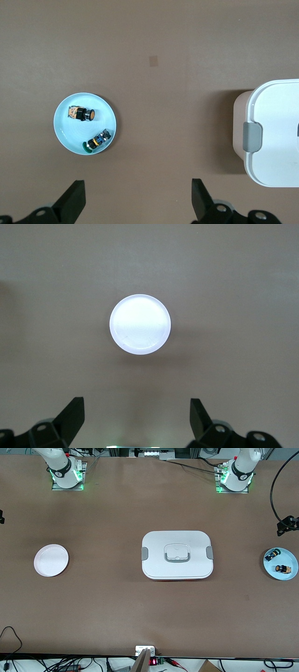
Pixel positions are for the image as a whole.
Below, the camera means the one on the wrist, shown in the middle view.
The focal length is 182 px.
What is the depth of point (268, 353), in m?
0.584
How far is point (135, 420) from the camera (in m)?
0.627
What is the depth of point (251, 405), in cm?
62.0
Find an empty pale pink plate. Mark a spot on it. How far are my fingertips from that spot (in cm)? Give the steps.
Where the fingertips would meet: pixel (138, 402), depth ≈ 16.4 cm
Empty pale pink plate: pixel (139, 324), depth ≈ 55.2 cm
Forward = object depth − fingertip depth = 55.2 − 16.4 = 38.8 cm
Right of the fingertips ≈ -2.2 cm
Down from the fingertips ≈ -9.7 cm
Total distance = √(forward² + right² + down²) = √(38.8² + (-2.2)² + (-9.7)²) = 40.1 cm
